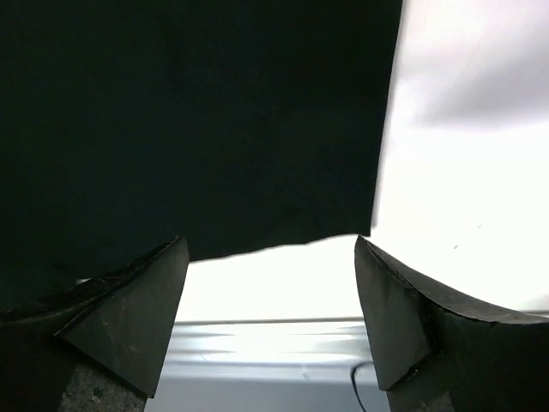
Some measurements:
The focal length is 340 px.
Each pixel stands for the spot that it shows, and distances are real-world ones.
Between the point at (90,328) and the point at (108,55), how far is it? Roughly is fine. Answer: It comes to 214 mm.
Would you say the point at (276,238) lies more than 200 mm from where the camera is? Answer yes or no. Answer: Yes
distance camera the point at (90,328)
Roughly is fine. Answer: About 75 mm from the camera.
